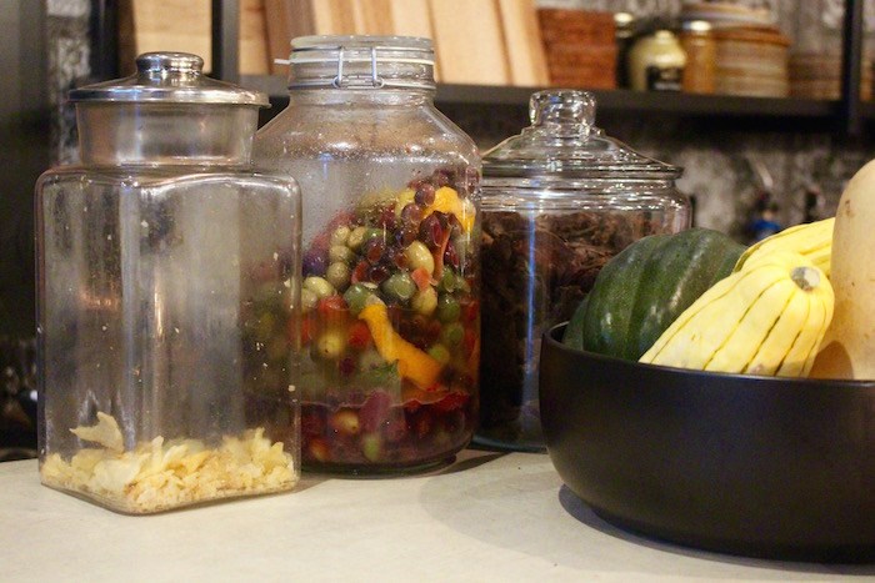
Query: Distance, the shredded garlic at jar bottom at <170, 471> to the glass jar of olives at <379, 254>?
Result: Somewhere around 19 centimetres.
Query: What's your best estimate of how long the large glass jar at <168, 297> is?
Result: Maybe 27 centimetres.
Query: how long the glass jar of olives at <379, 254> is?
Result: Somewhere around 27 centimetres.
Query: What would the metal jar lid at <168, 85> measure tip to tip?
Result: Approximately 11 centimetres.
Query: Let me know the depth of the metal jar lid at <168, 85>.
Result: Close to 113 centimetres.
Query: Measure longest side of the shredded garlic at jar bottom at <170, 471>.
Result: Maybe 15 centimetres.
